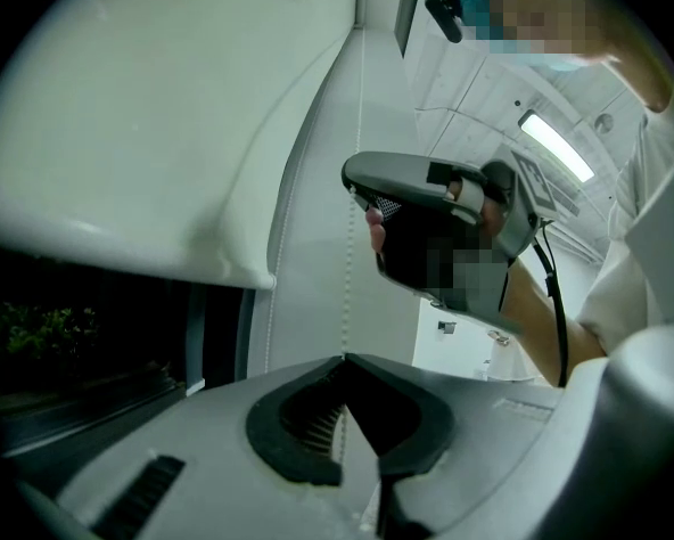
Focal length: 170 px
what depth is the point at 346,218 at Measured from the camera, the point at 346,218 is 24.1cm away.
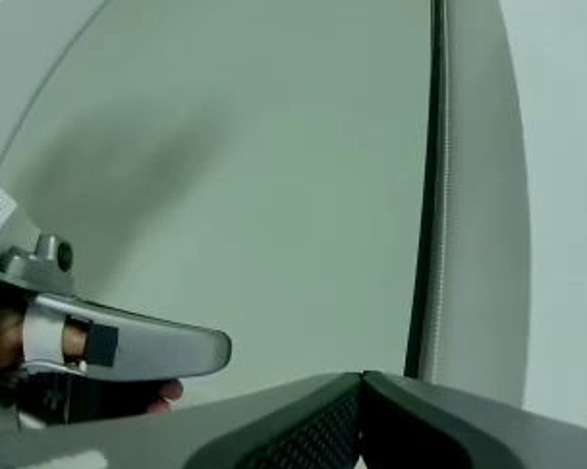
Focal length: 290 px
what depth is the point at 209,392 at Measured from the camera, the point at 209,392 is 34.8cm away.
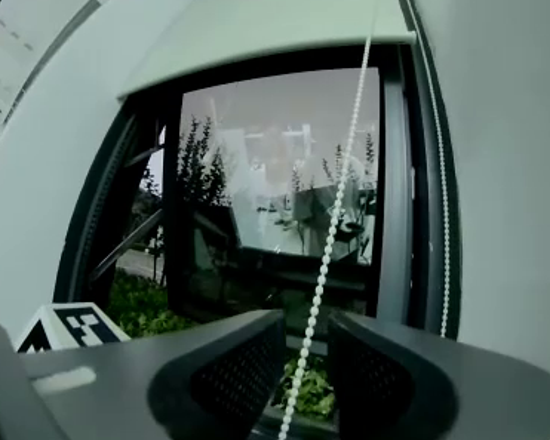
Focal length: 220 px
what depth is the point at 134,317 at Measured from the camera, the point at 134,317 is 72.2cm away.
